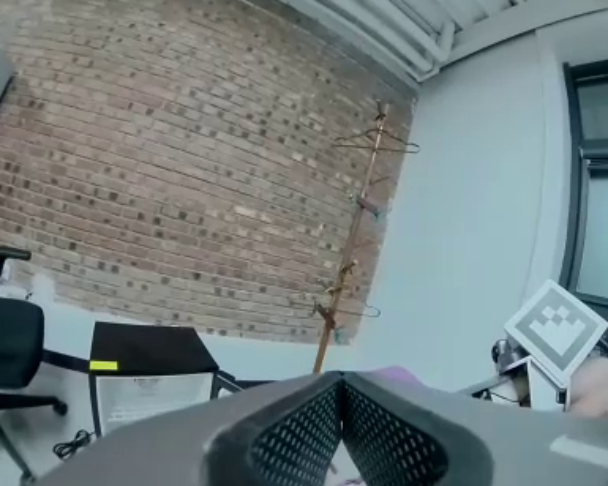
distance camera the fridge at (150, 373)

0.63 m

Of point (123, 193) and point (392, 250), which sits deeper in the scene?

point (392, 250)

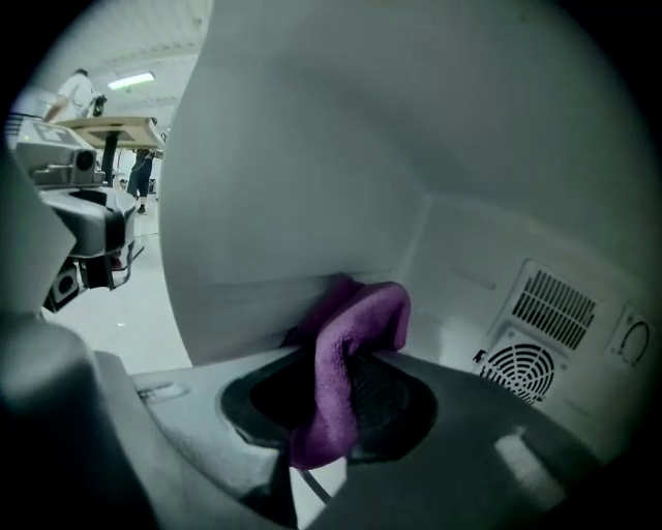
distance camera the crumpled purple terry cloth at (356, 322)

0.09 m

Of point (343, 350) and point (438, 342), which sits deeper in the scene?

point (438, 342)

